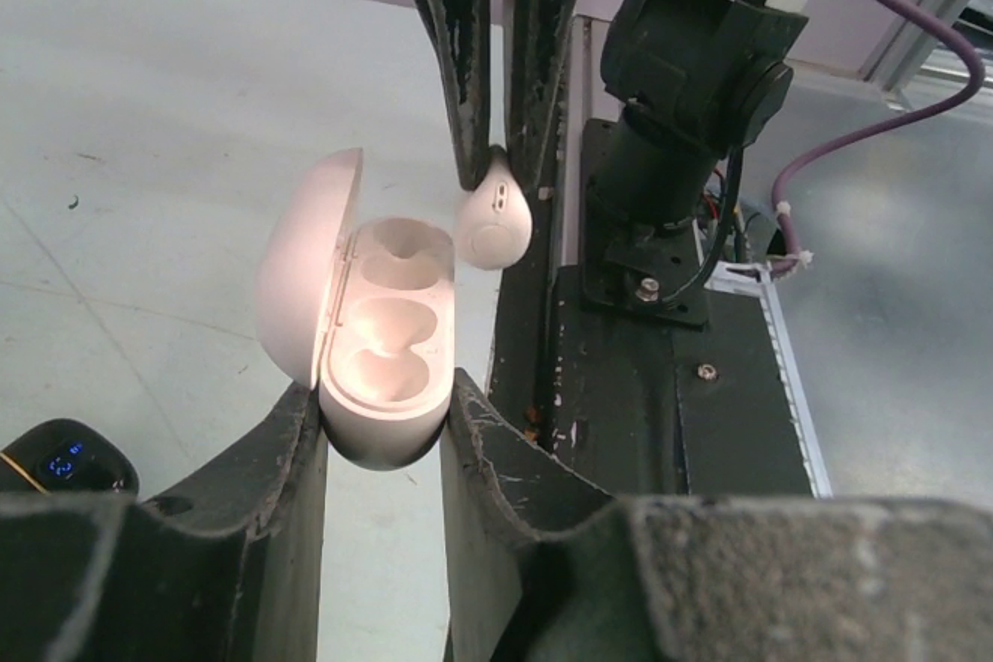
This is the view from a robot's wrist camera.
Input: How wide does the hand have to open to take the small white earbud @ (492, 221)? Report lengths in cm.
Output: About 1.5 cm.
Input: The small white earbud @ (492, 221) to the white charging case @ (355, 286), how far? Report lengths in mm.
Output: They're about 30 mm apart.
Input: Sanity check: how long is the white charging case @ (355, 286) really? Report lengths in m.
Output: Maybe 0.063 m.
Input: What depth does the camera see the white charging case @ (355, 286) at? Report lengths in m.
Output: I'd estimate 0.130 m.
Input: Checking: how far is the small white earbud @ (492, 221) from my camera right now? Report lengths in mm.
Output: Roughly 127 mm from the viewpoint.
